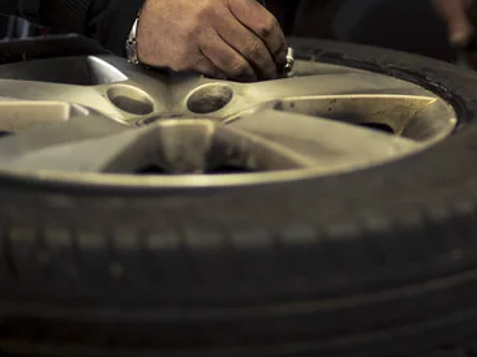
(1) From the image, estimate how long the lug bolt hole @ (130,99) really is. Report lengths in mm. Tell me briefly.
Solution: Measured along its longest side, the lug bolt hole @ (130,99) is about 36 millimeters.
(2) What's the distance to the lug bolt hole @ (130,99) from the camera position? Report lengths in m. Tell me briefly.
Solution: The lug bolt hole @ (130,99) lies at roughly 1.208 meters from the camera.
